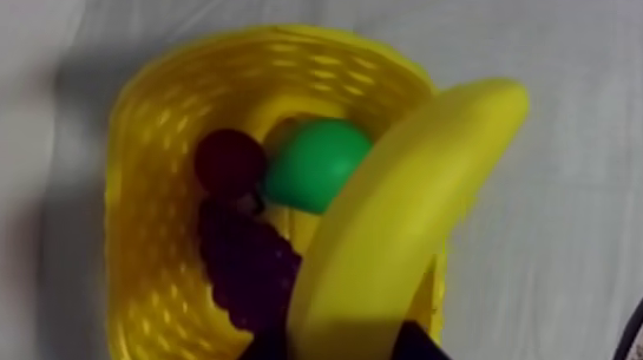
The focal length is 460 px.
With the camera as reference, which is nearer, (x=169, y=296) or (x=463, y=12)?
(x=169, y=296)

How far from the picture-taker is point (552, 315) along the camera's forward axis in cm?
34.5

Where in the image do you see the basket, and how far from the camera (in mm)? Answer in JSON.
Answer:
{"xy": [157, 148], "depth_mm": 283}

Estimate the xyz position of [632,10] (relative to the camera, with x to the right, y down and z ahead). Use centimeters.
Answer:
(30.1, -16.9, 34.5)

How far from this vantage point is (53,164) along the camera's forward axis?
36.9 cm

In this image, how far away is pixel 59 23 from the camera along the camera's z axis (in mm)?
353

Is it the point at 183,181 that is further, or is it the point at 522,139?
the point at 522,139

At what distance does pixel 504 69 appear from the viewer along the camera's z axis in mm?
352

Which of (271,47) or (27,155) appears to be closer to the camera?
(271,47)

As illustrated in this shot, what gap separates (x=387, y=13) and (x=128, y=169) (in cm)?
23.8

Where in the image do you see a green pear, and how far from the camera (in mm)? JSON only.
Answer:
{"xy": [321, 164], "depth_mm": 288}

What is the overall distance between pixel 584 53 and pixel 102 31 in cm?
43.9

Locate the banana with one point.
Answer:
(393, 243)

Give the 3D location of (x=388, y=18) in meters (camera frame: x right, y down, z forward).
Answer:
(0.055, -0.134, 0.358)

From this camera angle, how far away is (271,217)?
12.84 inches

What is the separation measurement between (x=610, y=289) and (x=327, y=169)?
28.1cm

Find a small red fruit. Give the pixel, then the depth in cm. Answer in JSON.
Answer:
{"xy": [229, 159], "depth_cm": 30.2}

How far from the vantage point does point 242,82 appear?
11.79 inches

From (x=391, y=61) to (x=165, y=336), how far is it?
0.712ft

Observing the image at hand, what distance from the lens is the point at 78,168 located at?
0.369 meters

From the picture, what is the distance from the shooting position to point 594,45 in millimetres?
348
